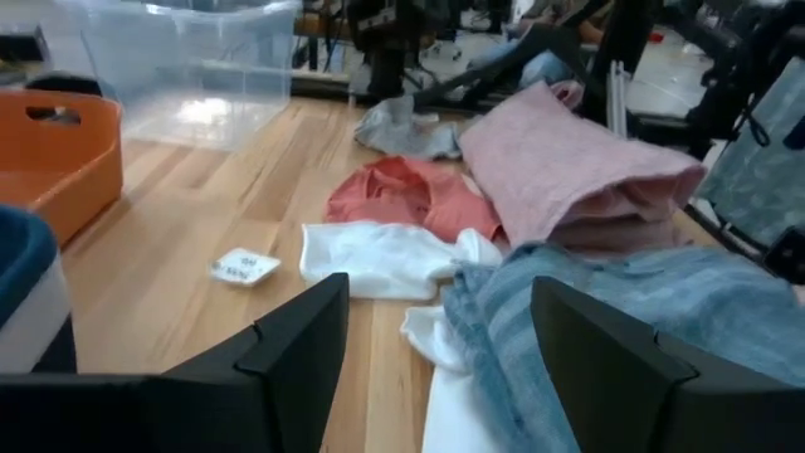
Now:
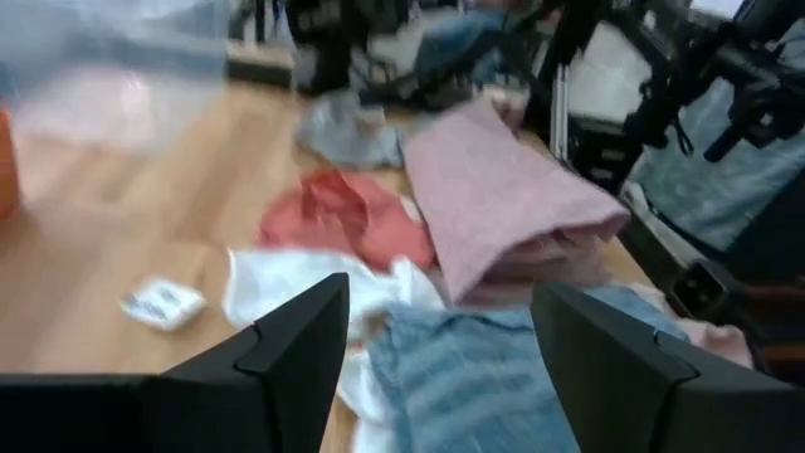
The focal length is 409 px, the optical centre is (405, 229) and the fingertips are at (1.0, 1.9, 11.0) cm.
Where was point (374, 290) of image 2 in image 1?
[439, 256]
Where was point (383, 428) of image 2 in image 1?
[460, 374]
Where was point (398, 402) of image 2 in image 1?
[476, 338]
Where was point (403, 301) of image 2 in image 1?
[471, 260]
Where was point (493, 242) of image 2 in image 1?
[561, 198]
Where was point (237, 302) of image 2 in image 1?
[310, 265]
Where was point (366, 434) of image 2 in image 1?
[443, 380]
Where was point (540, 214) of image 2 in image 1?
[610, 169]
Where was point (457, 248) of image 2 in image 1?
[523, 210]
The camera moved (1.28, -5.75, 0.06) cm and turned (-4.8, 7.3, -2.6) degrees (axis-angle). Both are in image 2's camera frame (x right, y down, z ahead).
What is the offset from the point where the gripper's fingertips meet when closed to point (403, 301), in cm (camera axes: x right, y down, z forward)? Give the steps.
Match in image 1: (471, 260)
Lens distortion: small
Without the rotation = (471, 260) rotated by (4.8, -7.3, 2.6) degrees = (418, 227)
Shift in y = 227 - 301 = -74 px
Pixels from centre = 227 - 229 = -2 px
Depth = (focal length * move down - pixels from centre * move ahead) / shift = (409 * (-5.75) - (-2) * 0.06) / (-74) = (-2351.75 - (-0.12)) / (-74) = -2351.63 / (-74) = 31.8 cm
Right of the camera = (x - centre x) * depth / focal length = (403 - 405) * 31.8 / 409 = -0.2 cm
Down from the camera = (y - centre y) * depth / focal length = (301 - 229) * 31.8 / 409 = 5.6 cm
From the fingertips = (right, down, depth) - fingertips = (-0.2, 5.6, 31.8) - (1.0, 1.9, 11.0) = (-1.2, 3.7, 20.8) cm
Would the fingertips close on that exact spot? no
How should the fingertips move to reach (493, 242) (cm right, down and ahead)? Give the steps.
Match in image 1: (561, 198)
Lens distortion: small
Without the rotation = (561, 198) rotated by (4.8, -7.3, 2.6) degrees = (507, 171)
Shift in y = 171 - 242 = -71 px
Pixels from centre = 171 - 229 = -58 px
Depth = (focal length * move down - pixels from centre * move ahead) / shift = (409 * (-5.75) - (-58) * 0.06) / (-71) = (-2351.75 - (-3.48)) / (-71) = -2348.27 / (-71) = 33.1 cm
Right of the camera = (x - centre x) * depth / focal length = (493 - 405) * 33.1 / 409 = 7.1 cm
Down from the camera = (y - centre y) * depth / focal length = (242 - 229) * 33.1 / 409 = 1.1 cm
From the fingertips = (right, down, depth) - fingertips = (7.1, 1.1, 33.1) - (1.0, 1.9, 11.0) = (6.1, -0.8, 22.1) cm
Would the fingertips close on that exact spot? no
